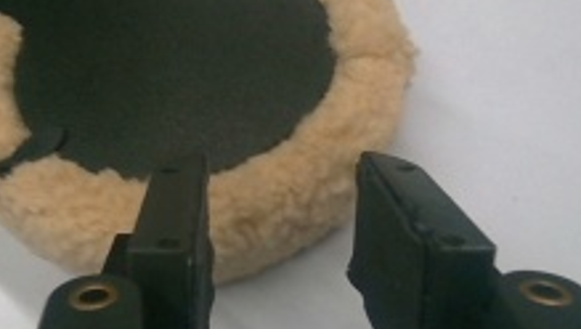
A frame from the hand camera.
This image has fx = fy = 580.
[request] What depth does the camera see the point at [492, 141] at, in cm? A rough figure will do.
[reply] 18 cm
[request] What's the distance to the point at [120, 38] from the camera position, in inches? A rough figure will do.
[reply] 6 in
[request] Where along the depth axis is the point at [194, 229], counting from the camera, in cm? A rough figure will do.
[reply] 8 cm
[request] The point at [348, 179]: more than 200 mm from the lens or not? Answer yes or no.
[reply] no
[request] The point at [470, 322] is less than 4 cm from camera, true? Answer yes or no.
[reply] no
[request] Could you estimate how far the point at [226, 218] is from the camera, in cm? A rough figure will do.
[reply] 13 cm
